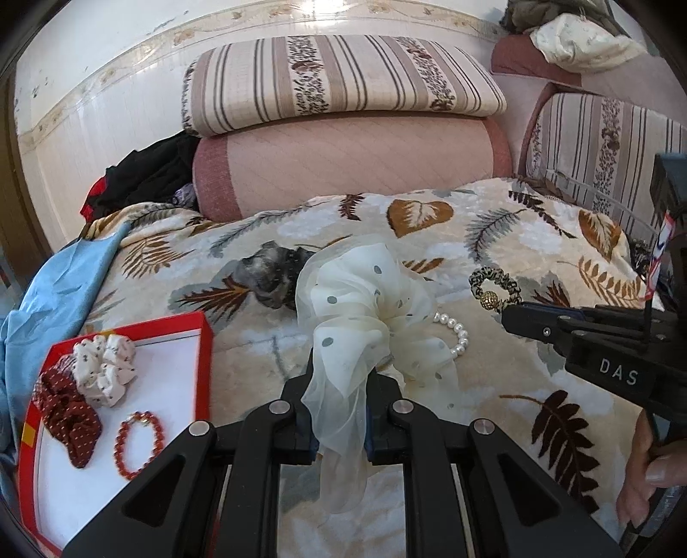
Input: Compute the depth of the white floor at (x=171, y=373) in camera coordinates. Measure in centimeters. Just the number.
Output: 19.9
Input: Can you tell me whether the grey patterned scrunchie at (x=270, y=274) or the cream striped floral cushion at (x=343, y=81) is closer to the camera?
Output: grey patterned scrunchie
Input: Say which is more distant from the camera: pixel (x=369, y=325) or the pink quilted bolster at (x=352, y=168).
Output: pink quilted bolster at (x=352, y=168)
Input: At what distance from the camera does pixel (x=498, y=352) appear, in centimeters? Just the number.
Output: 20.6
